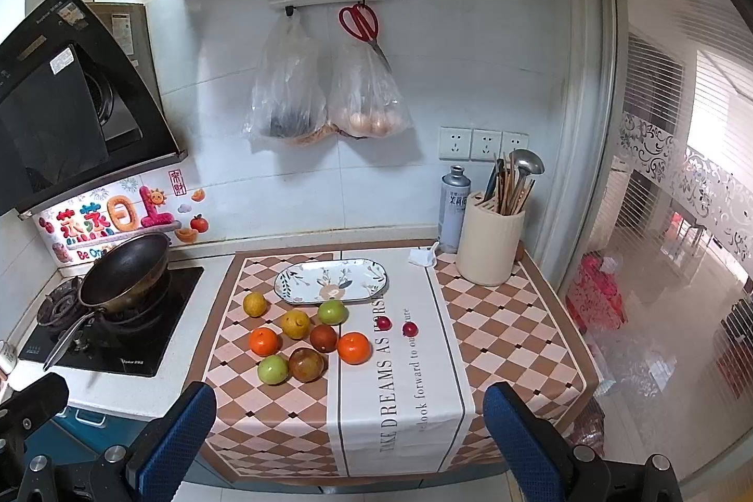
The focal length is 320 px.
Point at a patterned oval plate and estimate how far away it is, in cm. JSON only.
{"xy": [352, 280], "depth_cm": 81.2}
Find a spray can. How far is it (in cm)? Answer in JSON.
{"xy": [454, 183], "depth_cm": 75.4}
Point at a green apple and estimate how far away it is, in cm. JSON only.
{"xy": [272, 369], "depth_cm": 58.0}
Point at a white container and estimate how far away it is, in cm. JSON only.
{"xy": [488, 245], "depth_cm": 69.3}
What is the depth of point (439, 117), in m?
0.703
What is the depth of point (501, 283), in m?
0.768
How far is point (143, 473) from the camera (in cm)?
6.1
